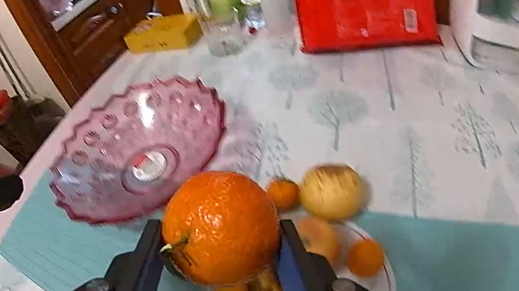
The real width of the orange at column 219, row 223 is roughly 38 mm.
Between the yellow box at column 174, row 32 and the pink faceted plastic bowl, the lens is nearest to the pink faceted plastic bowl.
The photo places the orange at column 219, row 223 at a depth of 90 mm.
